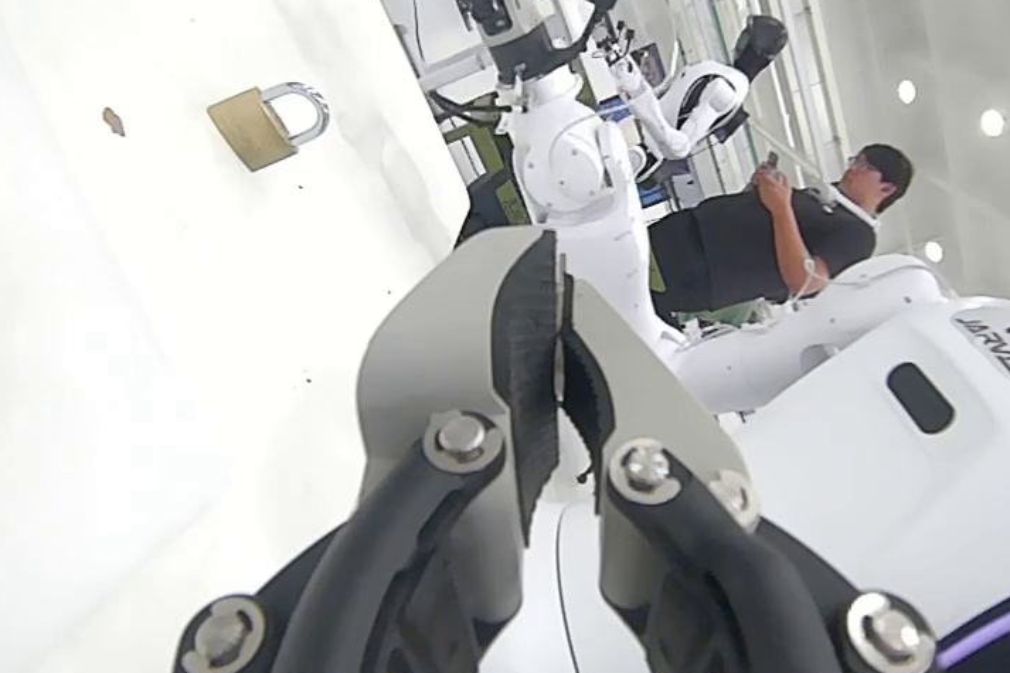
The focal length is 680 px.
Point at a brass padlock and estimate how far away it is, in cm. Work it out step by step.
Position in the image: (248, 122)
Edge pixels: (259, 89), (288, 157)
Size in the image = √((288 - 259)² + (157 - 89)²) = 74 px
Real size ≈ 4.2 cm
Depth = focal length × real size / size in the image = 680 × 4.2 / 74 = 38.6 cm
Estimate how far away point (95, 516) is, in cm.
23.8
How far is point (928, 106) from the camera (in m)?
5.097
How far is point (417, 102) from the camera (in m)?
0.823
